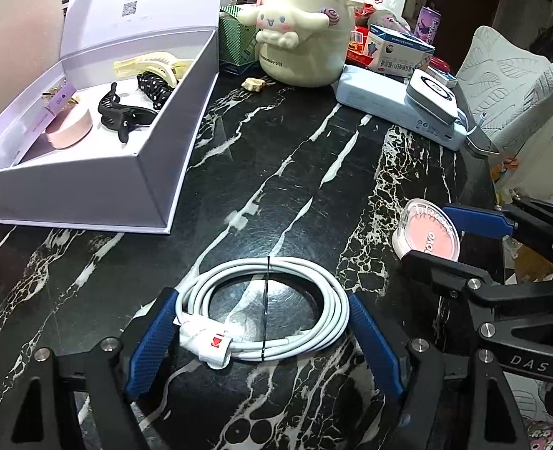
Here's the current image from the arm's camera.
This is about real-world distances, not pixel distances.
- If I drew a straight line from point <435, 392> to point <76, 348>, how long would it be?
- Approximately 0.16m
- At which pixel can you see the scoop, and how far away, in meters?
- No scoop in view
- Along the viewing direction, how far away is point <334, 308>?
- Approximately 0.11m
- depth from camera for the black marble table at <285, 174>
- Approximately 0.17m
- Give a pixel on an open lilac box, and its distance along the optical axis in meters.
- <164, 174>, 0.13m
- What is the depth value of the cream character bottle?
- Approximately 0.19m
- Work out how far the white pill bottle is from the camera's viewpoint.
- White pill bottle not found
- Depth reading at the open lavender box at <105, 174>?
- Approximately 0.10m
